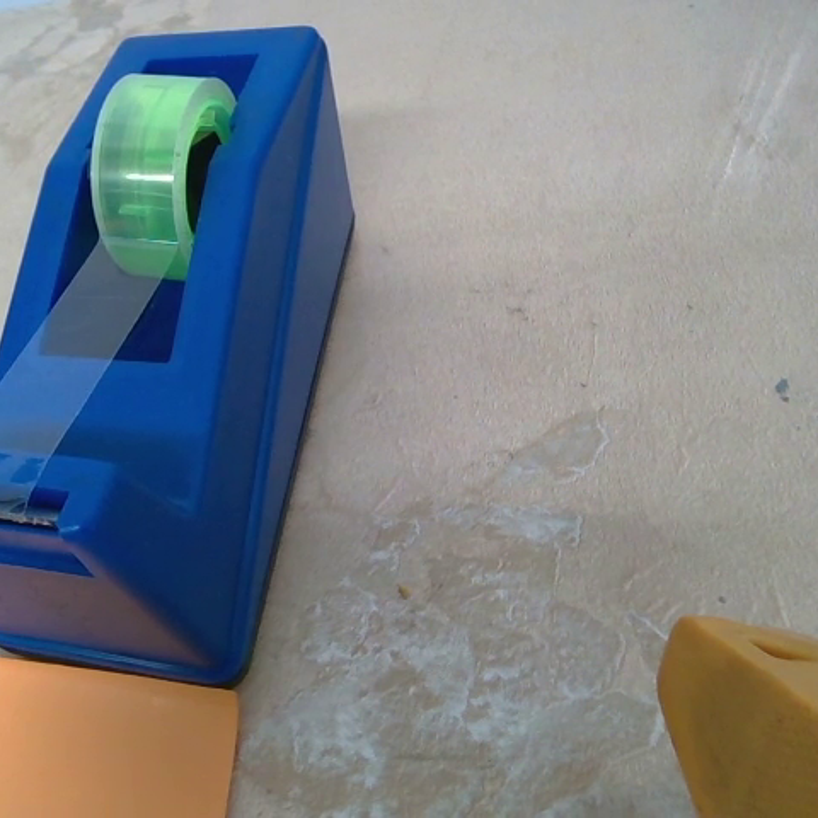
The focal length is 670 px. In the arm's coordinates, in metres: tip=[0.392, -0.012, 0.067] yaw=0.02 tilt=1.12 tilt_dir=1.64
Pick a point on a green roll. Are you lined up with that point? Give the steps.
Green roll: at (162, 162)
Going straight down, the gripper lands at: (357, 730)
Offset right in the image ≈ -0.029 m
Offset up in the image ≈ 0.089 m
Image right, in the arm's axes = (cos(yaw), sin(yaw)) = (cos(0.02), sin(0.02)) = (1.000, 0.020)
Image up, in the arm's axes = (-sin(yaw), cos(yaw)) = (-0.020, 1.000)
Move = offset right * image right + offset up * image up = -0.029 * (1.000, 0.020) + 0.089 * (-0.020, 1.000) = (-0.031, 0.088) m
Target = tip + move = (0.392, -0.012) + (-0.031, 0.088) = (0.361, 0.076) m
Distance to move = sqrt((-0.031)^2 + 0.088^2) = 0.093 m
Lined up (within 0.02 m)? 0.093 >= 0.02, so no
